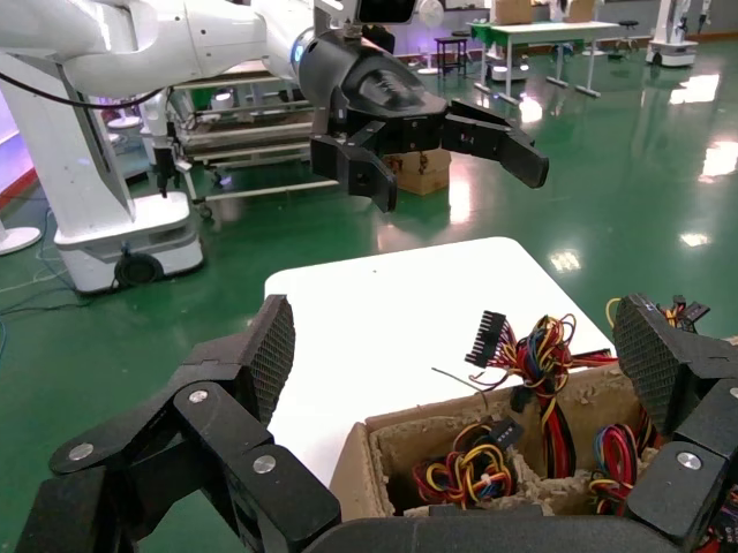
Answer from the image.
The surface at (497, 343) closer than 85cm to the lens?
Yes.

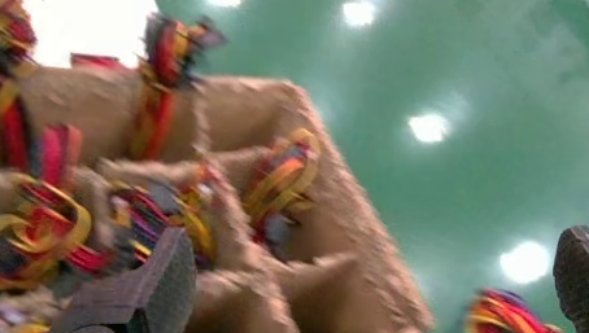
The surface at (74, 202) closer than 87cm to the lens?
Yes.

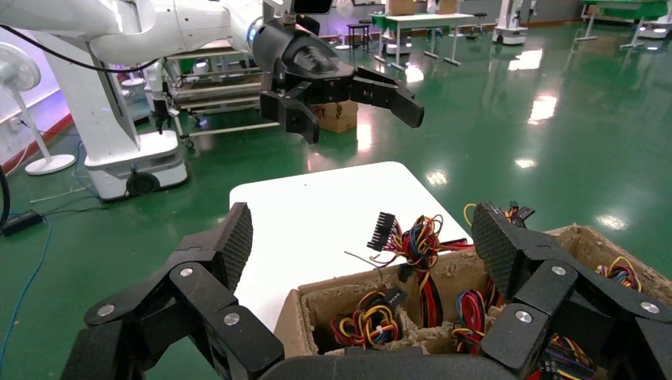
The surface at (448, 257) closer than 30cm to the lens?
No.

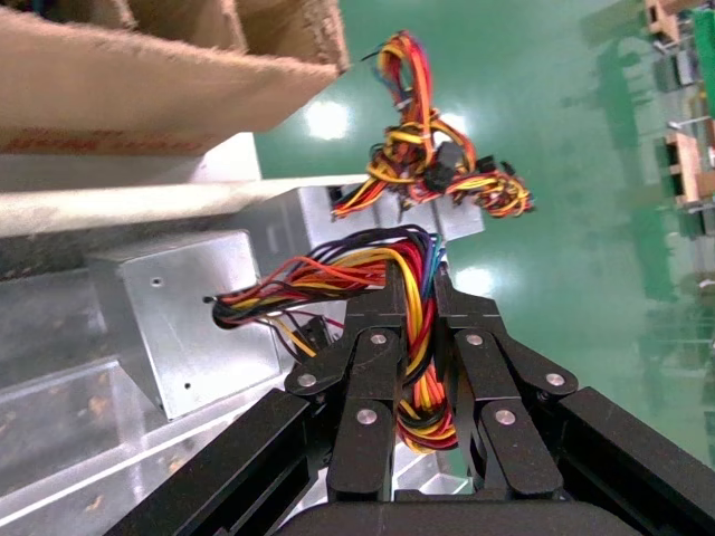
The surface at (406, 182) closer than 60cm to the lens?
Yes.

